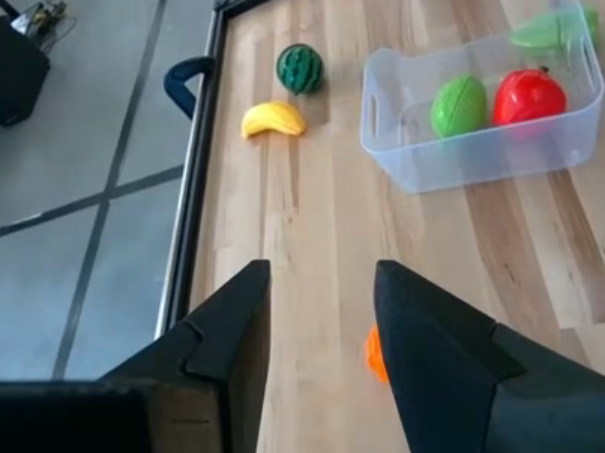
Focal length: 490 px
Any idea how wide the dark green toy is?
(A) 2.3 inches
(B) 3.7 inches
A
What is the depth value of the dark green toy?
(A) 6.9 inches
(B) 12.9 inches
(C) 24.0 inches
C
